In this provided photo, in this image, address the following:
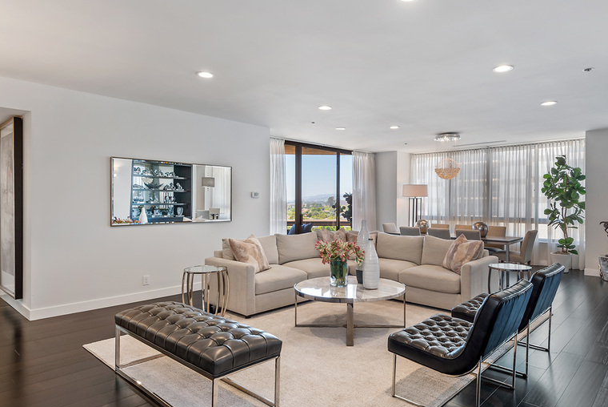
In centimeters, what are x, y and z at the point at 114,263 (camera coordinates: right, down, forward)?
(-238, 77, 530)

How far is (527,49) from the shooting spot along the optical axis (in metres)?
3.27

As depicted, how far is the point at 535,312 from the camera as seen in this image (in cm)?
297

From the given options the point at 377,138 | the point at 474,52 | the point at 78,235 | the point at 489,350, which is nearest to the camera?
the point at 489,350

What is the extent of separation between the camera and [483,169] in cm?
912

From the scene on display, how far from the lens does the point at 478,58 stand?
352cm

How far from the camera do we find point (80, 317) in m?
4.72

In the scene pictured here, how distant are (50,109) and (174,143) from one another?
1490 millimetres

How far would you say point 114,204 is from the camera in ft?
17.4

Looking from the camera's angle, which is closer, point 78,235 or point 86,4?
point 86,4

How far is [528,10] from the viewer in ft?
8.61

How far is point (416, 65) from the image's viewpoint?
12.4ft

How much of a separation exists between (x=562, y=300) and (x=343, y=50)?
4384mm

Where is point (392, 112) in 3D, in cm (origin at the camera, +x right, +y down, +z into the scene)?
(130, -131, 580)

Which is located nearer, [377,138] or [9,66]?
[9,66]

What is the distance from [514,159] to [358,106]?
507 cm

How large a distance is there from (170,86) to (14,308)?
3.36 metres

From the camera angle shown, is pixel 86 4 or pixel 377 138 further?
pixel 377 138

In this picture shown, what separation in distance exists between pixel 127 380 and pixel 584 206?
7816 mm

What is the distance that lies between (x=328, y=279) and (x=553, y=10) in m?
3.25

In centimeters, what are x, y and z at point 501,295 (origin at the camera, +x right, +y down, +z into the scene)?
(114, 53, 222)

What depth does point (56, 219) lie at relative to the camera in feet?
16.0

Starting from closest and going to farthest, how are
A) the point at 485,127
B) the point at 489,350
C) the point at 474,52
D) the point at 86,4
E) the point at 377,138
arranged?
the point at 489,350 < the point at 86,4 < the point at 474,52 < the point at 485,127 < the point at 377,138
